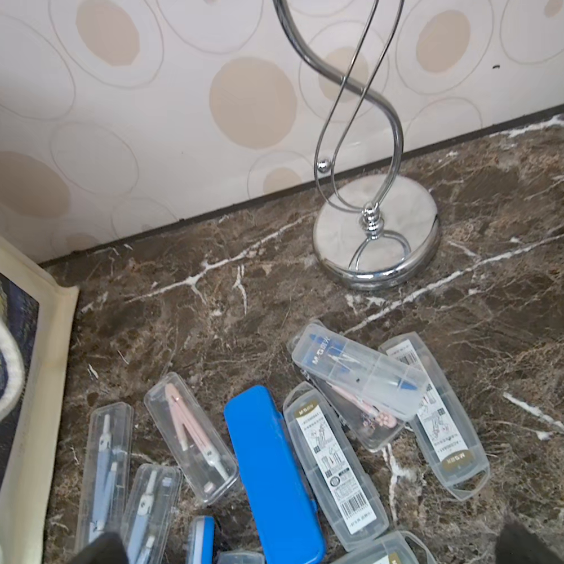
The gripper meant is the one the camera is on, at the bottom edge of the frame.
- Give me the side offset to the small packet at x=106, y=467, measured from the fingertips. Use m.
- 0.214 meters to the left
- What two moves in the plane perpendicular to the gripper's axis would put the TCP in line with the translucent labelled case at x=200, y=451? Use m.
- 0.110 meters to the left and 0.178 meters down
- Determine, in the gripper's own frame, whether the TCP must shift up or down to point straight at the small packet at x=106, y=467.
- down
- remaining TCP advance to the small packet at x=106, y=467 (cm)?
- 23.0 centimeters
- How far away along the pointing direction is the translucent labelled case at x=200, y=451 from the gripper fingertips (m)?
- 0.223 meters
